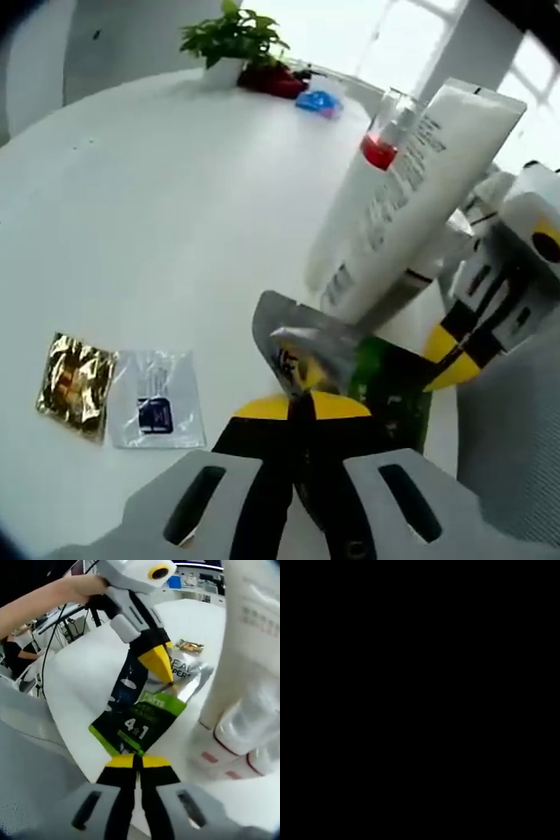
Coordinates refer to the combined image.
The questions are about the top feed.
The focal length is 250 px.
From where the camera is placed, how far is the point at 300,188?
1.022 ft

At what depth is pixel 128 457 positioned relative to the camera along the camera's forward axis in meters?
0.100

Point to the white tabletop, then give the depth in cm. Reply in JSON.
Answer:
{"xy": [130, 233], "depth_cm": 20.1}

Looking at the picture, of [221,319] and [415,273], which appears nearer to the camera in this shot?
[415,273]

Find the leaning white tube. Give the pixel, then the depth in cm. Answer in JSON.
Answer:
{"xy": [410, 198], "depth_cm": 8.6}

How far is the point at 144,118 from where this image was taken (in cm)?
39.0

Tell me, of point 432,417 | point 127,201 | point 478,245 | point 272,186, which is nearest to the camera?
point 478,245

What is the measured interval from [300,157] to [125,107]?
0.515 meters

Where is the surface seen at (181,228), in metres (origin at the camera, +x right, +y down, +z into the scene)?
(-0.094, -0.048, 0.219)

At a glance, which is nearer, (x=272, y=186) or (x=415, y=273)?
(x=415, y=273)

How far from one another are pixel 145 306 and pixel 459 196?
19.9cm

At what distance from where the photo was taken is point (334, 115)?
644 millimetres

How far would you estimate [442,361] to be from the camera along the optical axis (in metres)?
0.136

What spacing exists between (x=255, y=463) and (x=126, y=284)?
0.560 feet

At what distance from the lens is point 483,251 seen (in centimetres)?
12.4

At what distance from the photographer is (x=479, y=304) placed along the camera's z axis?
0.123 m

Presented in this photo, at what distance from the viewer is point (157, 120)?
1.266 ft

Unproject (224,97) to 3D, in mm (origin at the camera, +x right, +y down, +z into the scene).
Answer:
(-173, -547, 580)

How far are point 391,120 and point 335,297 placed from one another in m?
0.111
